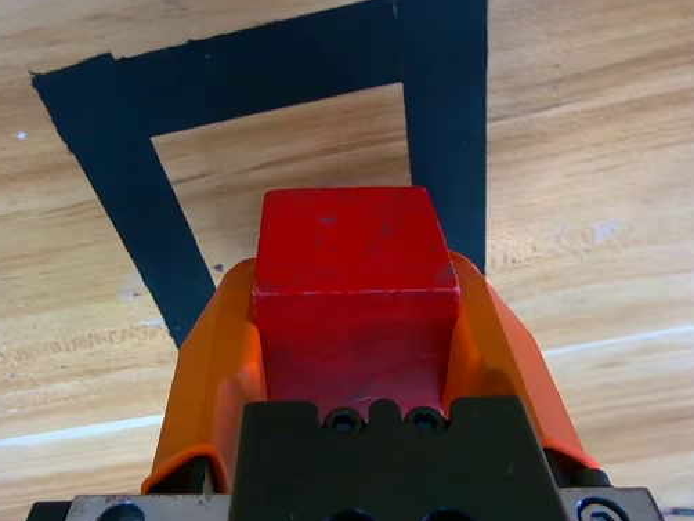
(1) What's the camera's distance to the tape at pixel (281, 64)? No need to be exact.
Solution: About 12 cm
(2) Camera-wise, the spot at pixel (675, 310) or the spot at pixel (499, 104), which is closer?
Solution: The spot at pixel (499, 104)
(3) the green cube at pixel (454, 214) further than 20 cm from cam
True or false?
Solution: Not in view
(4) In this picture, how far from the camera is the spot at pixel (291, 62)? No need to be exact.
Solution: About 12 cm
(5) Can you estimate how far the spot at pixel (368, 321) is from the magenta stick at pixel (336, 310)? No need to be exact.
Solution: Magenta stick not visible
